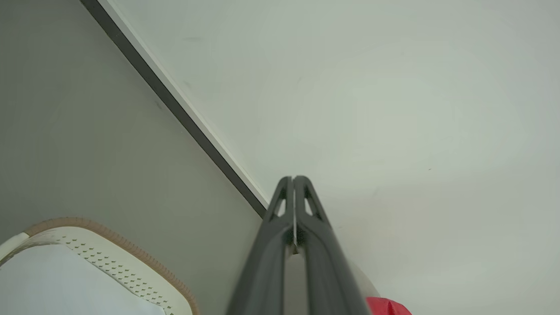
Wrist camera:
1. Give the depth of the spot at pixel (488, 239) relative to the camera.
~83.6 cm
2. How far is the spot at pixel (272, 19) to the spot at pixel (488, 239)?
~102.7 cm
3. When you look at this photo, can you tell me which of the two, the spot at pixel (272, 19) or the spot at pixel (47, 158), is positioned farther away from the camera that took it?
the spot at pixel (272, 19)
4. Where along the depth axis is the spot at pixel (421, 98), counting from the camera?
~59.9 cm
